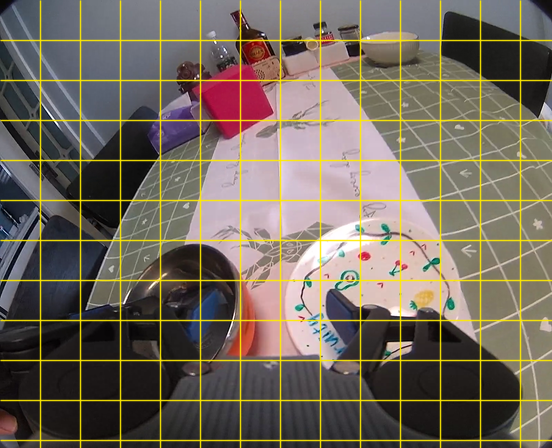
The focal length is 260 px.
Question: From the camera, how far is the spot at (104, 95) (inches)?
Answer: Approx. 29.9 inches.

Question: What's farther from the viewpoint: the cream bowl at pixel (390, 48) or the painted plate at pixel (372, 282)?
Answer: The cream bowl.

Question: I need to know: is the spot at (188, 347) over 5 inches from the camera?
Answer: No.

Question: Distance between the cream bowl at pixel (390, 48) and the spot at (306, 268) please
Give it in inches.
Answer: Approx. 20.8 inches.

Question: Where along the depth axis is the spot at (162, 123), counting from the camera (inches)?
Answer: Approx. 22.5 inches.

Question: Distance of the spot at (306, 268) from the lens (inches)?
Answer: Approx. 9.2 inches.

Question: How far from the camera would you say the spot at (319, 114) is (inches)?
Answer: Approx. 16.8 inches.

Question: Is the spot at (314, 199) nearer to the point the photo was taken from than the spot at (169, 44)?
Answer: Yes.

